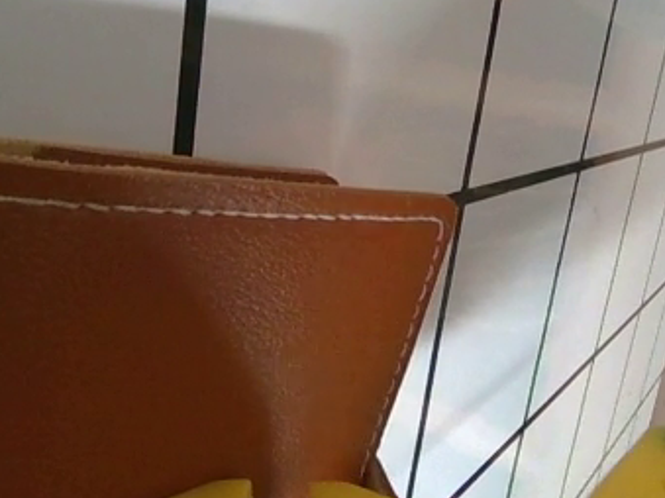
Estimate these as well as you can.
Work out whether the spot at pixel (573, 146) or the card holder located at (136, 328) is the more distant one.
the spot at pixel (573, 146)
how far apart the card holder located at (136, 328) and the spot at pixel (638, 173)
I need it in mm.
approximately 333 millimeters
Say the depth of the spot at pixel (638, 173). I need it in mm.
approximately 363 millimeters
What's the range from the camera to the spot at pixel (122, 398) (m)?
approximately 0.074 meters
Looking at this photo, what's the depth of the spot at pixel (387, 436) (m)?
approximately 0.188 meters
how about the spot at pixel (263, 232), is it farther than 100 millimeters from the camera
no
